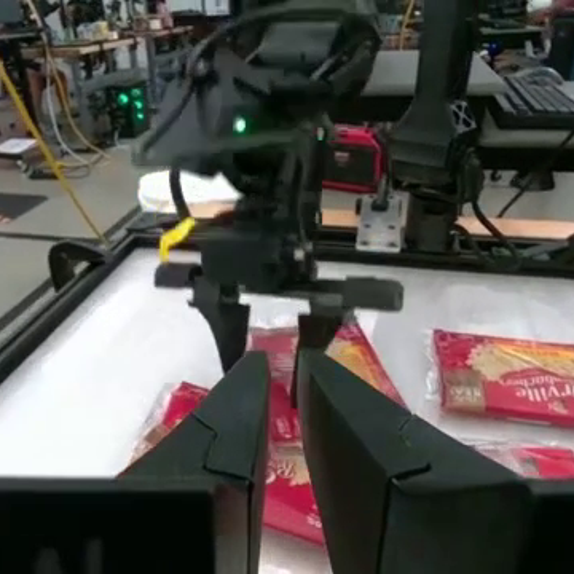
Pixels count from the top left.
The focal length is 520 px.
What is the fingertip distance to the red popcorn bag seen at (568, 385)? In cm, please. Digits only.
36.5

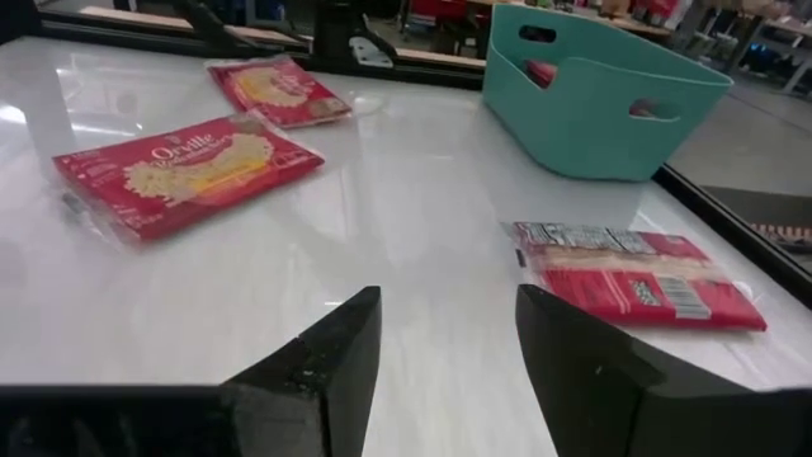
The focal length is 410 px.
What is the fingertip distance to the print-side bag seen at (636, 277)? In cm, please. Digits only.
24.0

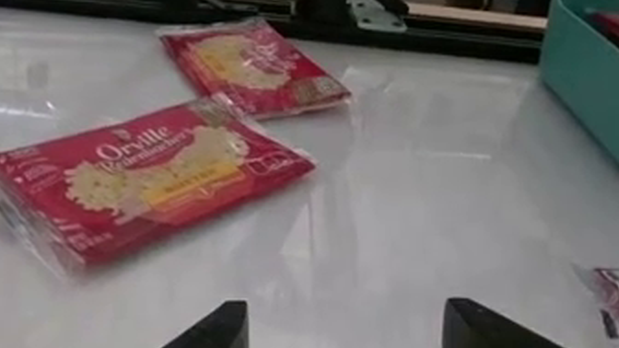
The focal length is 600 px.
What is the fingertip distance to the red popcorn bag seen at (105, 188)? In cm, please. Digits only.
23.8

